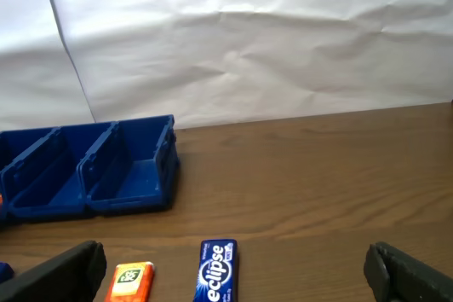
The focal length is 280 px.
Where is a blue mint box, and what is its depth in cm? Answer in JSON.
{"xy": [218, 267], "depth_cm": 26.7}
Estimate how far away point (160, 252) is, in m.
0.321
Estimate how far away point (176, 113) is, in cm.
60.2
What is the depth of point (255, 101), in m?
0.601
